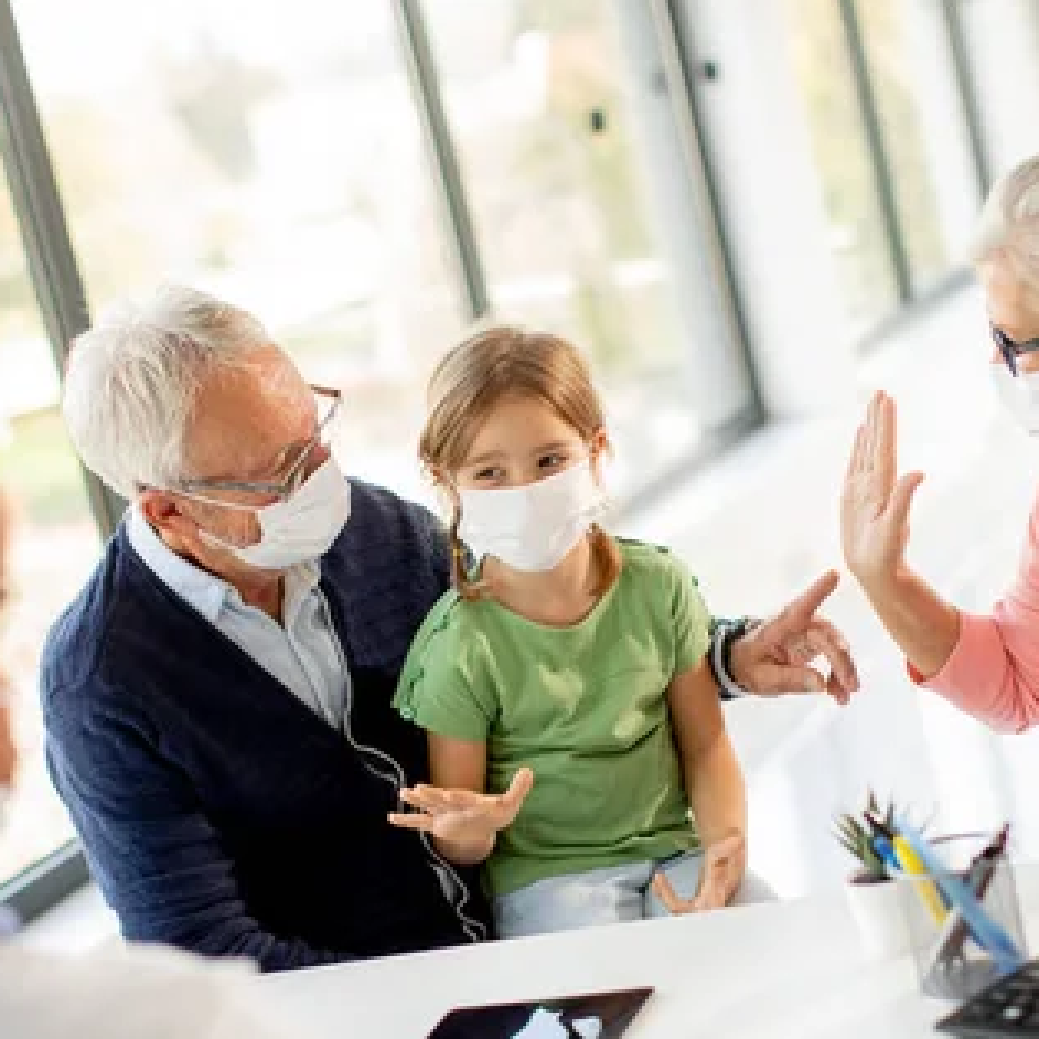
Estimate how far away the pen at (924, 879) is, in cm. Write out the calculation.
Edges: (895, 839), (945, 920)
Real span across the view ≈ 7.0 cm
Apparent span = √((945 - 895)² + (920 - 839)²) = 95 px
Focal length ≈ 2450 px
Distance = focal length · real span / apparent span = 2450 · 7.0 / 95 = 180.5 cm
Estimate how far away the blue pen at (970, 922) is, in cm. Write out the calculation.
Edges: (999, 861), (999, 973)
Real span across the view ≈ 8.1 cm
Apparent span = 973 - 861 = 112 px
Distance = focal length · real span / apparent span = 2450 · 8.1 / 112 = 177.2 cm
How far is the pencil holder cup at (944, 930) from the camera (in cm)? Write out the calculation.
Edges: (950, 833), (974, 994)
Real span across the view ≈ 11.9 cm
Apparent span = √((974 - 950)² + (994 - 833)²) = 163 px
Distance = focal length · real span / apparent span = 2450 · 11.9 / 163 = 178.9 cm
